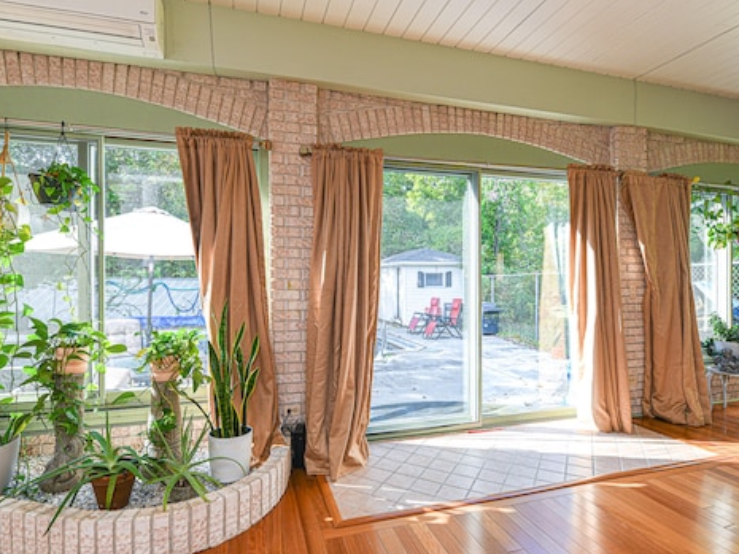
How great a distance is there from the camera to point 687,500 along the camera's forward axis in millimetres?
2559

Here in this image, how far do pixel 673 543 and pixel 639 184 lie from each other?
289cm

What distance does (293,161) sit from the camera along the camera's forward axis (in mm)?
3063

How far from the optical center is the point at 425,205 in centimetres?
364

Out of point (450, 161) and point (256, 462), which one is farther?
point (450, 161)

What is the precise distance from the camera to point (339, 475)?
9.37 ft

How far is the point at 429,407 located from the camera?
367 cm

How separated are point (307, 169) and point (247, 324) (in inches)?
45.2

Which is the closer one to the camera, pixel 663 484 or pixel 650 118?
pixel 663 484

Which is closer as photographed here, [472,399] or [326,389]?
[326,389]

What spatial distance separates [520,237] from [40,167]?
3.64 metres

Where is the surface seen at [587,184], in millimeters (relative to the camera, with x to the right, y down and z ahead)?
(1826, -770, 3729)

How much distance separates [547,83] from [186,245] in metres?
3.02

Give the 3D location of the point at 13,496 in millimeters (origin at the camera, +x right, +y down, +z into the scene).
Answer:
(-1849, 1141, 2258)

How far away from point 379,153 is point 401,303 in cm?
122

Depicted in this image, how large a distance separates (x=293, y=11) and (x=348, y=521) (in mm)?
3078

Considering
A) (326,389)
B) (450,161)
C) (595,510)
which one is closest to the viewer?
(595,510)

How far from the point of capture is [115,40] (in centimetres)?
250

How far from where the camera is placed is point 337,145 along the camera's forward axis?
307 cm

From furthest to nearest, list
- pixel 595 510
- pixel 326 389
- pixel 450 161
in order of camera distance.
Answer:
1. pixel 450 161
2. pixel 326 389
3. pixel 595 510

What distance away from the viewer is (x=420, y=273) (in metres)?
3.65

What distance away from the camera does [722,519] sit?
7.74ft

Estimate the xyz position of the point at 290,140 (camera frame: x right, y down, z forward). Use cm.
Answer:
(-55, -94, 305)
